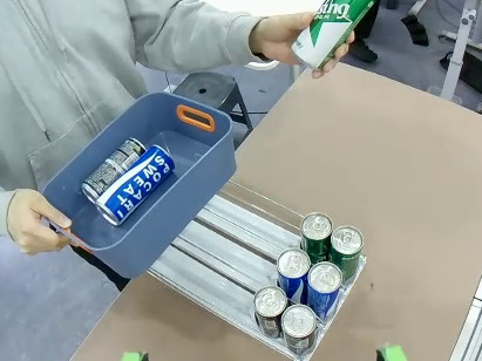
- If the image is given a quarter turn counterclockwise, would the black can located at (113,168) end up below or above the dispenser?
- Below
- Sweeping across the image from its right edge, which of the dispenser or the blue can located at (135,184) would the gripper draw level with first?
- The dispenser
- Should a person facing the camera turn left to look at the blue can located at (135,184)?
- No
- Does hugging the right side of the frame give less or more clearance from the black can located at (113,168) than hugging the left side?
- More
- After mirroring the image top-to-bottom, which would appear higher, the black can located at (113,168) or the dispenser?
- The dispenser
